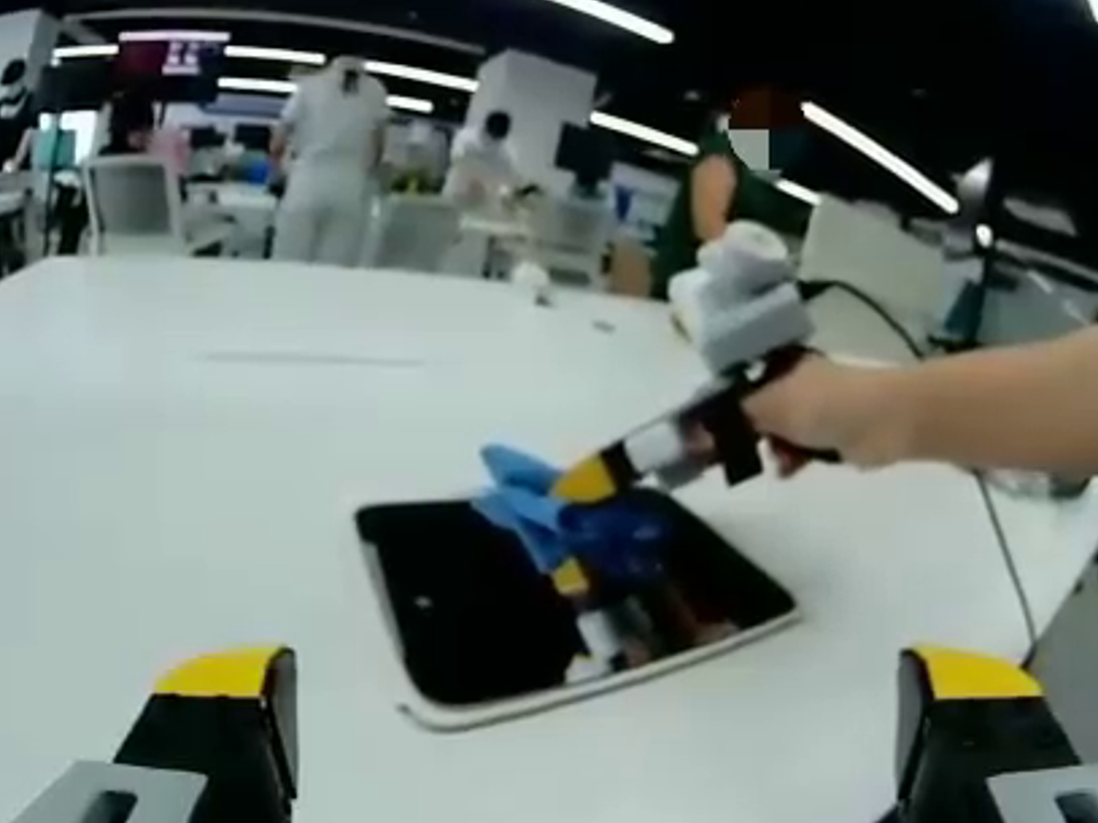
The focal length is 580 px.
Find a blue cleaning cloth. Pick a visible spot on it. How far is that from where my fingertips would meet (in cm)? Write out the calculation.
Where the fingertips would meet: pixel (573, 620), depth ≈ 12.4 cm
Blue cleaning cloth: pixel (619, 535), depth ≈ 34.4 cm
Forward = object depth - fingertip depth = 34.4 - 12.4 = 22.0 cm
Right of the fingertips ≈ 2.4 cm
Down from the fingertips ≈ 3.3 cm
Distance = √(forward² + right² + down²) = √(22.0² + 2.4² + 3.3²) = 22.4 cm
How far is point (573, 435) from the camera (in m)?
0.511
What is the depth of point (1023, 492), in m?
0.626
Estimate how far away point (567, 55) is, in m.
4.853
